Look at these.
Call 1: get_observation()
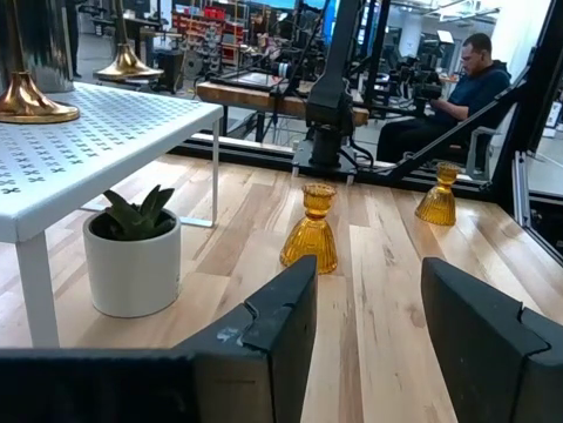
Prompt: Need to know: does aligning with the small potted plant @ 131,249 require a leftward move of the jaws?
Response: Yes.

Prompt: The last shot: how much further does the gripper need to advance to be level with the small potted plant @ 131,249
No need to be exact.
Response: ~7 in.

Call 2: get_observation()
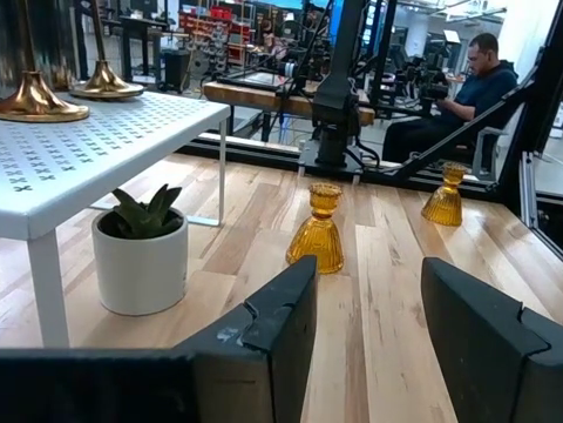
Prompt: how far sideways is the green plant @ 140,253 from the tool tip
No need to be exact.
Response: 7 in left.

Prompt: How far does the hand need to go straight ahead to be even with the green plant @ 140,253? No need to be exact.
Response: ~7 in.

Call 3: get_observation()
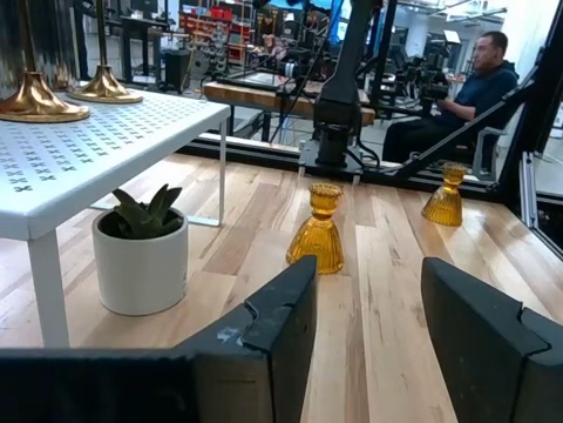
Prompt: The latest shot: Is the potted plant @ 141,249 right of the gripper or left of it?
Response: Left.

